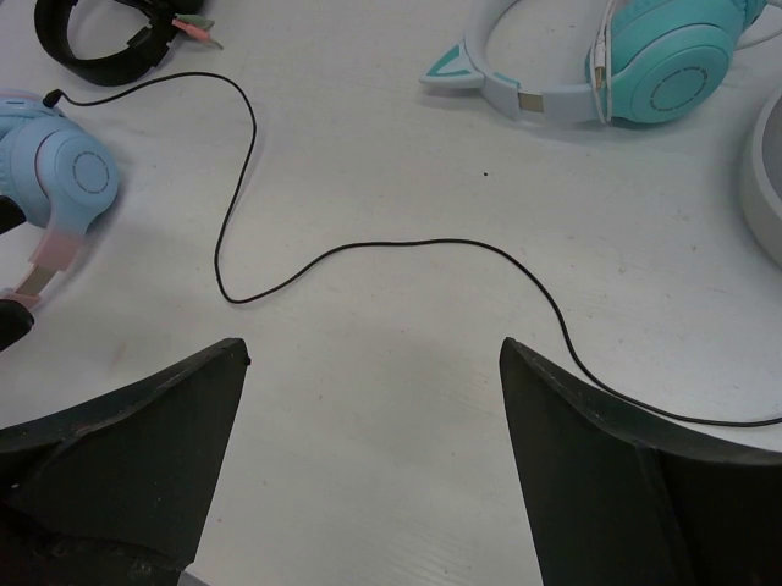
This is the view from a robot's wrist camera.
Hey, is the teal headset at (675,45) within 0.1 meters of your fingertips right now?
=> No
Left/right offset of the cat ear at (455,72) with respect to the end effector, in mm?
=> Right: 53 millimeters
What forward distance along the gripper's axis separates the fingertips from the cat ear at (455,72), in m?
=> 0.281 meters
